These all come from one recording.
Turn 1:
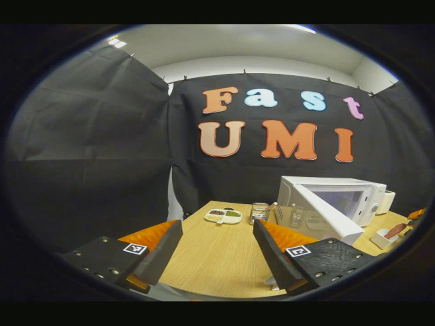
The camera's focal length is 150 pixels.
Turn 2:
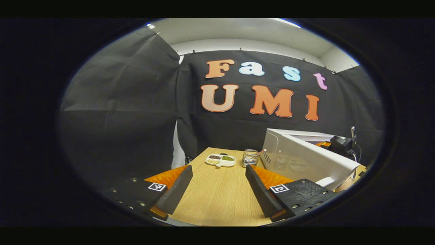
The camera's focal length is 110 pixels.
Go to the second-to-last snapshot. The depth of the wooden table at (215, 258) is 0.333 meters.
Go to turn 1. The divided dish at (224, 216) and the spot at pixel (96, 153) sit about 0.707 meters from each other.
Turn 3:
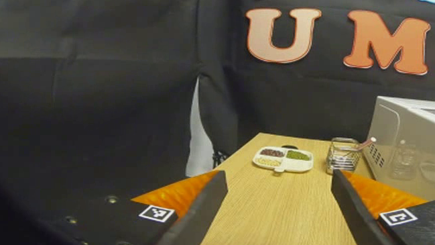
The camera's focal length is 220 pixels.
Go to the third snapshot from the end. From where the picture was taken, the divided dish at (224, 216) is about 0.656 meters away.
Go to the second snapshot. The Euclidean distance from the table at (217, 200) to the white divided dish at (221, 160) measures 0.347 meters.
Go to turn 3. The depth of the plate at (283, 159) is 0.601 meters.
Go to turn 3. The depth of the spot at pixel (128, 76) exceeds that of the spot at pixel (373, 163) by 0.209 meters.
